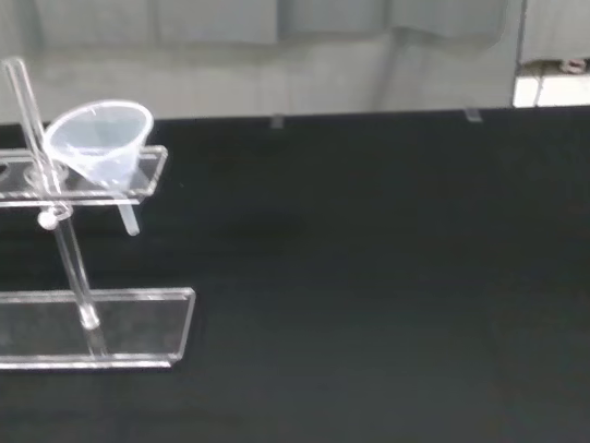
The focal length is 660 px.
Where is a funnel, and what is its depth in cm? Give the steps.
Position in the image: (98, 143)
Edges: (62, 116), (140, 155)
Size in pixels = √((140 − 62)² + (155 − 116)²) = 87 px
True size ≈ 7.5 cm
Distance = focal length × true size ÷ size in pixels = 660 × 7.5 ÷ 87 = 56.9 cm
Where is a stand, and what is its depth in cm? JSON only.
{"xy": [61, 313], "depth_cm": 69.5}
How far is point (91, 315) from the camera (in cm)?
66.9
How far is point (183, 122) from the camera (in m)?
1.051
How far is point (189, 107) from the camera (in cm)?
150.3
